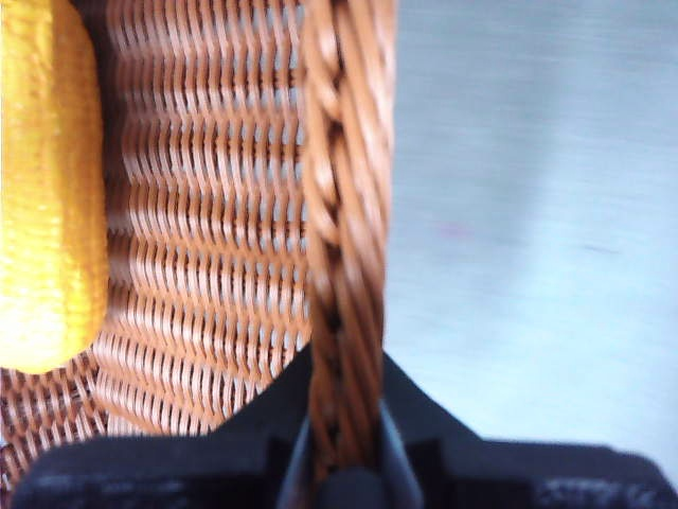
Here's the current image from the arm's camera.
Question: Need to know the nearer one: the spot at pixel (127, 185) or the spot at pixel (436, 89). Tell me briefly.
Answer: The spot at pixel (127, 185).

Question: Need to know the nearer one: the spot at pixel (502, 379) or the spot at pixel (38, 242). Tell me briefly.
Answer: The spot at pixel (38, 242).

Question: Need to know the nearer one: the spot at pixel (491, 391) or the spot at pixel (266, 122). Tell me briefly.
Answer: The spot at pixel (266, 122).

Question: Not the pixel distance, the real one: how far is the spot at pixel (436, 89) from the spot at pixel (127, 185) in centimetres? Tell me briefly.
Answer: Around 19.6 cm.

